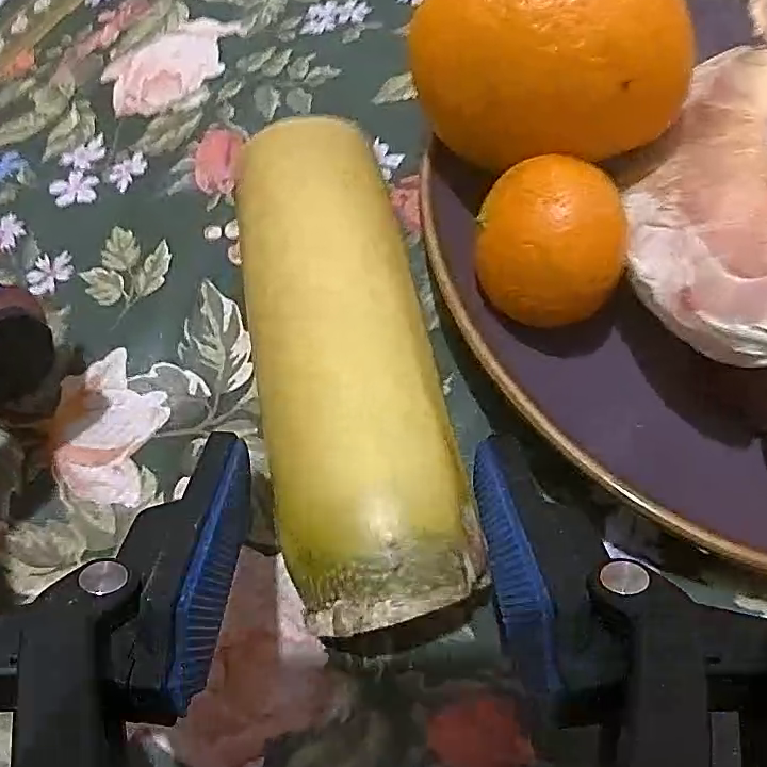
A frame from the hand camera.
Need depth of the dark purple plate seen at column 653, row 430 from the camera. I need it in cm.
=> That's 11.7 centimetres.
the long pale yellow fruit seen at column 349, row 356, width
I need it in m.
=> Probably around 0.033 metres.
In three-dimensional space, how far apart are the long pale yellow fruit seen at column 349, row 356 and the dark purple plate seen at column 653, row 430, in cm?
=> Roughly 6.1 centimetres.
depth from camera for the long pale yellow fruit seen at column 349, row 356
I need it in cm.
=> Around 11.5 centimetres.
